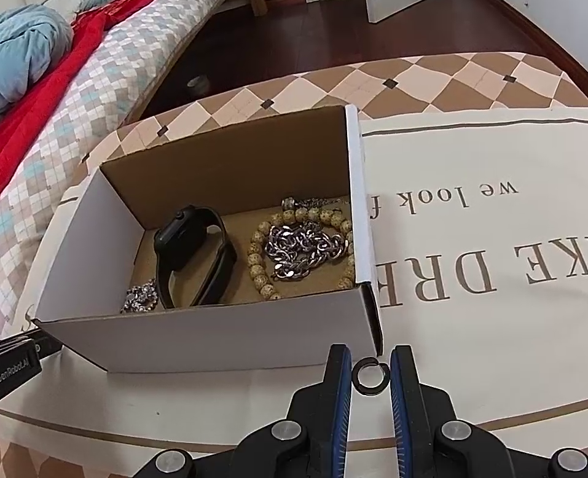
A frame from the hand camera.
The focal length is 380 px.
1. From the camera, how far is point (470, 69)? Measure in mm. Number only.
329
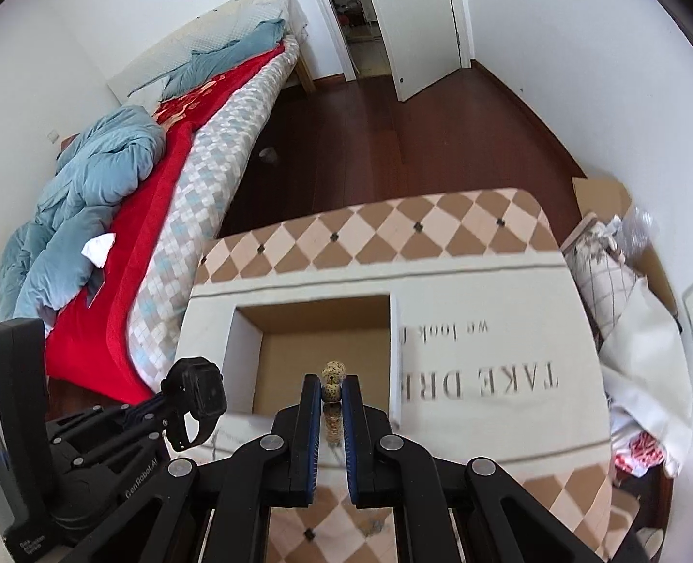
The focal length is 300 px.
2. From the camera, how far is point (369, 98)? Measure in mm. Number only.
1621
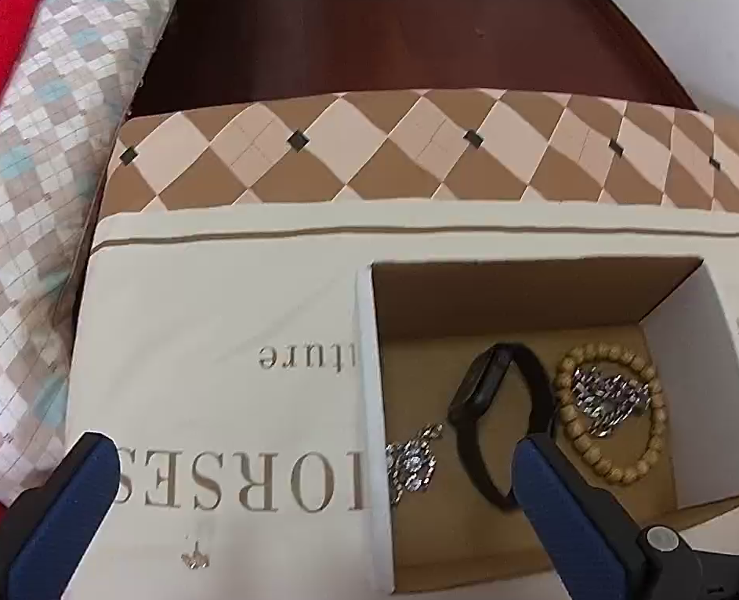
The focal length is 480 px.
3. From the camera, how far is point (677, 34)? Measure in mm. Number only.
969
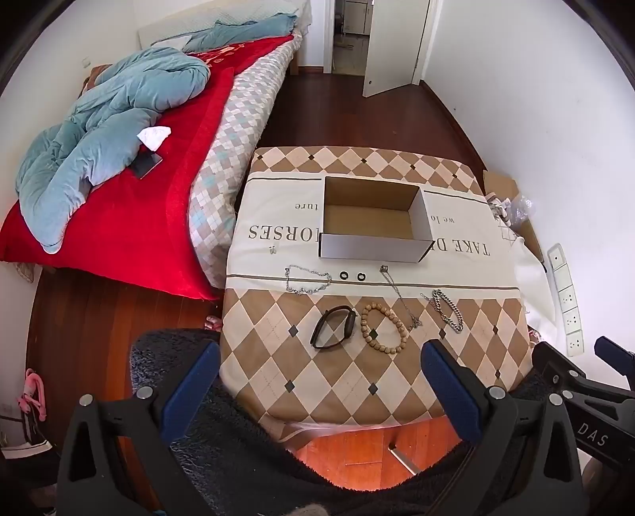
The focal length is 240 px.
4. From the camera, how far is point (231, 344)? Measure in mm. Number only.
347
